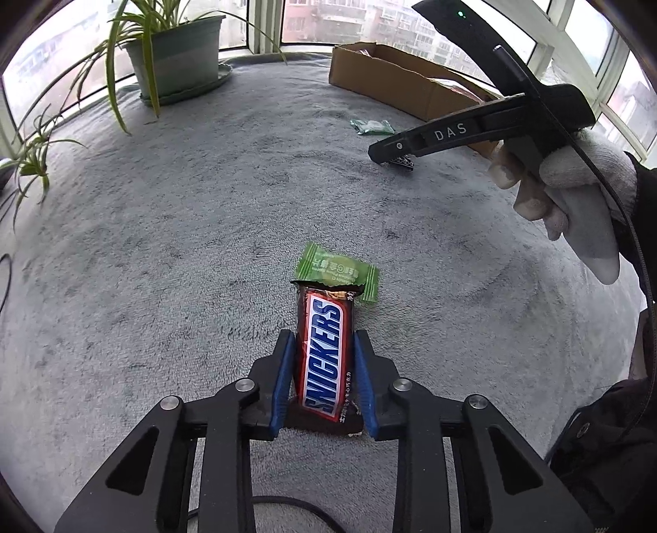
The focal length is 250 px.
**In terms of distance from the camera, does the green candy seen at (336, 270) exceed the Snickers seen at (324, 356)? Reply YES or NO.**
YES

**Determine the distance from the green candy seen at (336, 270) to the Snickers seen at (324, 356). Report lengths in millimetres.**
It's about 54 mm.

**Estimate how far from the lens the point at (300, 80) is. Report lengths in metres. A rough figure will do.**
0.29 m from the camera.

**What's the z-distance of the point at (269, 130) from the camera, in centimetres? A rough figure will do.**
Depth: 21 cm.

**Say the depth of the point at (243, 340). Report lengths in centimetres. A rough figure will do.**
It's roughly 12 cm from the lens.

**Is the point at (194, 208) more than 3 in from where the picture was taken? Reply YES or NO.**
YES

